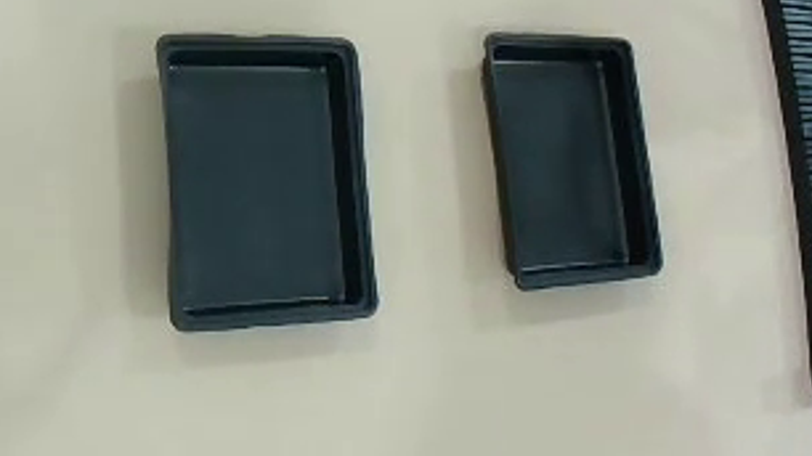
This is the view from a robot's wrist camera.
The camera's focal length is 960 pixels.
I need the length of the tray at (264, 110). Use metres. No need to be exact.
0.19 m.

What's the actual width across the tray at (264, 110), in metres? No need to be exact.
0.13 m wide.

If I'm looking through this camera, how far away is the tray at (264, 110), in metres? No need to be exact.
I'd say 0.65 m.

